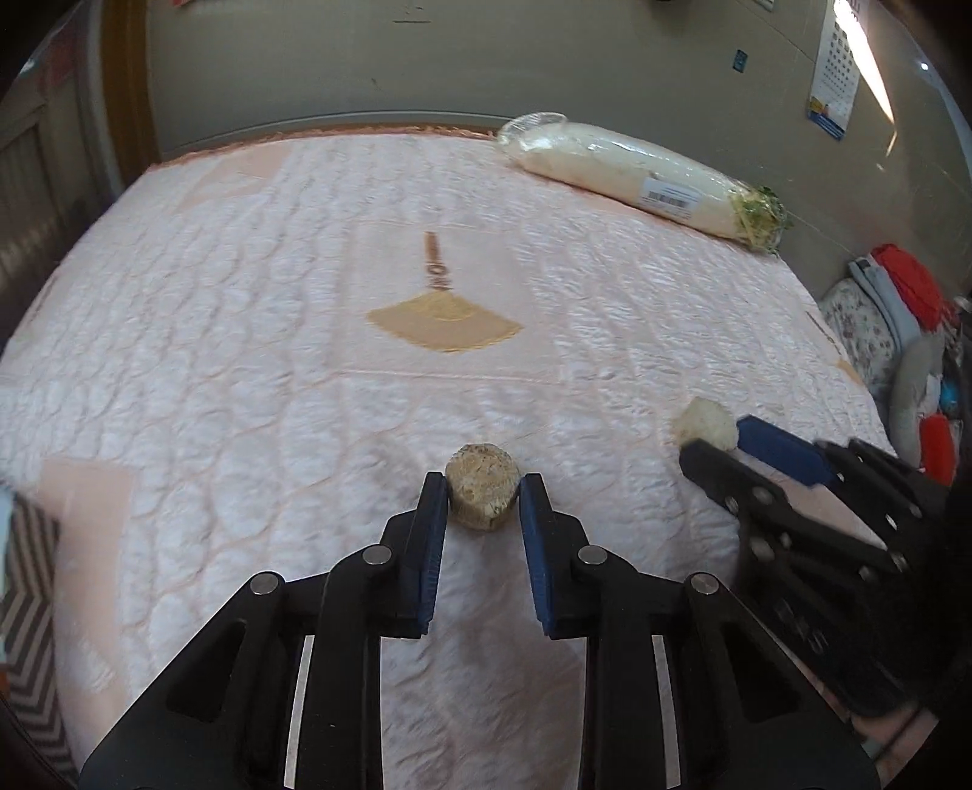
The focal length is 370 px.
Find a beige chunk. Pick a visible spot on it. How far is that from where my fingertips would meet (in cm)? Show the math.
Where the fingertips would meet: pixel (479, 494), depth ≈ 13.1 cm
Beige chunk: pixel (480, 473), depth ≈ 12.0 cm
Forward = object depth − fingertip depth = 12.0 − 13.1 = -1.1 cm
Right of the fingertips ≈ 0.0 cm
Down from the fingertips ≈ -1.0 cm
Straight-line distance = √(forward² + right² + down²) = √((-1.1)² + 0.0² + (-1.0)²) = 1.5 cm
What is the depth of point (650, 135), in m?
0.494
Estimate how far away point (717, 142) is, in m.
0.486
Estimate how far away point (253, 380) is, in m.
0.145
